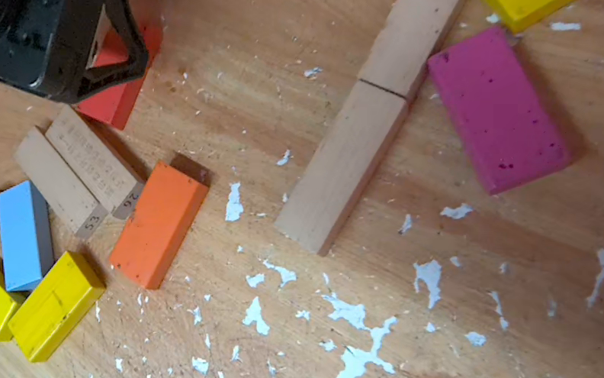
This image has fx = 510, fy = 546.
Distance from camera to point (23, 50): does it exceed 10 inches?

no

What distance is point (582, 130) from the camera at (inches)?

9.7 inches

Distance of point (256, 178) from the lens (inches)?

10.7 inches

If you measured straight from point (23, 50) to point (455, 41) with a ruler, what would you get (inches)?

7.6 inches

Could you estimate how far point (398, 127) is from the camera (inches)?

10.3 inches

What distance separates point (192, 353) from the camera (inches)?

10.2 inches

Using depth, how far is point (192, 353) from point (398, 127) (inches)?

5.7 inches

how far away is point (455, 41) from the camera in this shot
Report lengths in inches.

10.5 inches

